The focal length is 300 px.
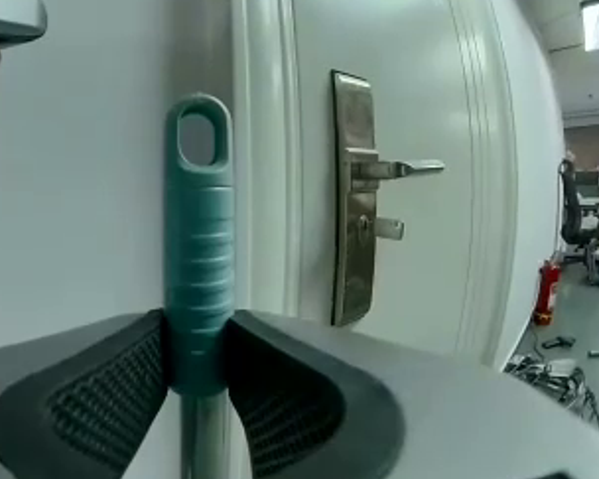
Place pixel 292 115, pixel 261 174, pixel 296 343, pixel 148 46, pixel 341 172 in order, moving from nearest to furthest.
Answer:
pixel 296 343
pixel 148 46
pixel 261 174
pixel 292 115
pixel 341 172

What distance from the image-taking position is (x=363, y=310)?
0.44 metres

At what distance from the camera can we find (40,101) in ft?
0.48

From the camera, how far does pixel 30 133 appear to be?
5.85 inches

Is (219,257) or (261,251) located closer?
(219,257)

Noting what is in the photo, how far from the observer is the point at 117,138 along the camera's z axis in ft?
0.64

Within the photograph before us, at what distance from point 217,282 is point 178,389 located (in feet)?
0.14

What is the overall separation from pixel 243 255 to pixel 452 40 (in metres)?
0.75

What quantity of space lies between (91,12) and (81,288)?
0.773 feet

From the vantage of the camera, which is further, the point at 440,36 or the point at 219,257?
the point at 440,36

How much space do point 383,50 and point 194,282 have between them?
0.49 m

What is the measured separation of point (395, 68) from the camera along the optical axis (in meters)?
0.46

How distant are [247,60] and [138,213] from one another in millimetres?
171

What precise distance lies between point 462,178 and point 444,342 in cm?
37.3

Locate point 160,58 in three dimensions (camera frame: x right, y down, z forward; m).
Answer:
(-0.114, -0.156, 0.206)

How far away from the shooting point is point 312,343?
8.8 cm

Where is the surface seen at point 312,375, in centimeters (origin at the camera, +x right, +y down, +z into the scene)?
(0.4, 3.3, 7.5)

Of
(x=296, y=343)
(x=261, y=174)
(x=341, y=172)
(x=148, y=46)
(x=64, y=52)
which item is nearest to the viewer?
(x=296, y=343)

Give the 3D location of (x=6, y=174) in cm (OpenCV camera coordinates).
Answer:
(-20.6, -3.5, 14.3)

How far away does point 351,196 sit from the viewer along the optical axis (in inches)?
15.11

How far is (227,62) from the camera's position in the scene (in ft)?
0.75

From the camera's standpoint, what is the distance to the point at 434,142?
574 millimetres

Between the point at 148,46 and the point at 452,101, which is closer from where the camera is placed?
the point at 148,46
